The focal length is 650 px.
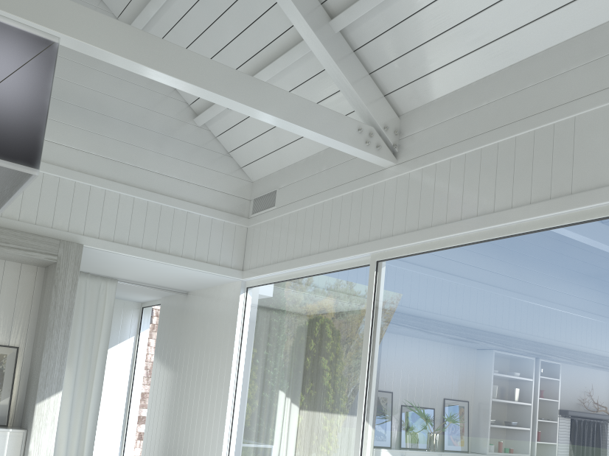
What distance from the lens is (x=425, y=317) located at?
4.44m

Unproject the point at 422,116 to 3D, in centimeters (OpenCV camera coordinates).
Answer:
(87, -81, 493)

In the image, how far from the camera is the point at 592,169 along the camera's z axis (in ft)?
11.9

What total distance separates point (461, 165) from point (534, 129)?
58cm

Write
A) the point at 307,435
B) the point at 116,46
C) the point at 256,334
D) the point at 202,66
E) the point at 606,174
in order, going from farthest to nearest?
the point at 256,334, the point at 307,435, the point at 202,66, the point at 116,46, the point at 606,174

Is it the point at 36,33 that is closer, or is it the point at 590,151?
the point at 36,33

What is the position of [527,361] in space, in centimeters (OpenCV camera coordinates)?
(129, 76, 366)

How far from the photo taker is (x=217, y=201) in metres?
6.75

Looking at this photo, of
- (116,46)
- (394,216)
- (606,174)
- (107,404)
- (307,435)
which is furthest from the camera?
(107,404)

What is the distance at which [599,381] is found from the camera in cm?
326

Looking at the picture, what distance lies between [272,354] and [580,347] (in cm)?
324

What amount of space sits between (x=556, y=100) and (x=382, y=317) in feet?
6.19

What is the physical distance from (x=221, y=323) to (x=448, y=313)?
129 inches

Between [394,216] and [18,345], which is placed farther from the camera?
[18,345]

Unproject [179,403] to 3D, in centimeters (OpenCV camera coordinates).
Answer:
(-145, 202, 736)

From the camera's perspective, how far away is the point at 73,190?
5949 millimetres

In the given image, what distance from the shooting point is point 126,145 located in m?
6.30

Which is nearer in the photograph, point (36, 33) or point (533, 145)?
point (36, 33)

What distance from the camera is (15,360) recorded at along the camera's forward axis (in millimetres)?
5699

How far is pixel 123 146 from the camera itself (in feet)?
20.6

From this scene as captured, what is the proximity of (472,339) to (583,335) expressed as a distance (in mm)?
773

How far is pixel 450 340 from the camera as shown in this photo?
4184mm

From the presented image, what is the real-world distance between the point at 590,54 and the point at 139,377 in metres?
7.26
